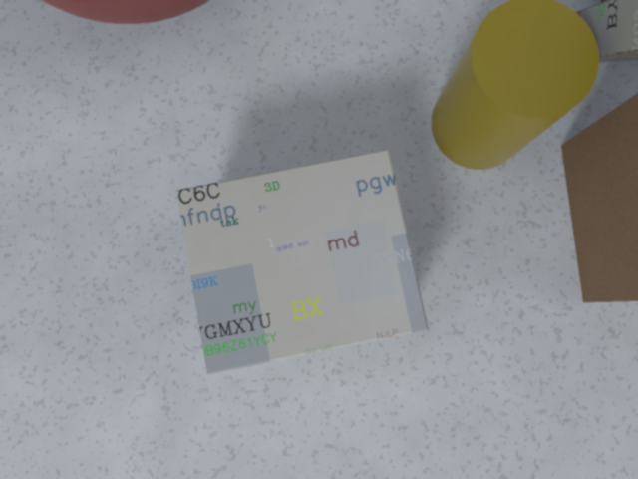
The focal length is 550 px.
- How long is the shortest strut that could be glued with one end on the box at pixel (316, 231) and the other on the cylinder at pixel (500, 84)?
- 4.1 centimetres.
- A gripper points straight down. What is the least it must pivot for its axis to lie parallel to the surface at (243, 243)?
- 90°.
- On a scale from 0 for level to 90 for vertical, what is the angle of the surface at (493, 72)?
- 0°.
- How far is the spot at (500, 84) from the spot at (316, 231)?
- 9.2 centimetres.
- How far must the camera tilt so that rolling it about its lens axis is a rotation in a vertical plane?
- 83°.
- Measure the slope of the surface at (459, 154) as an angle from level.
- 90°.
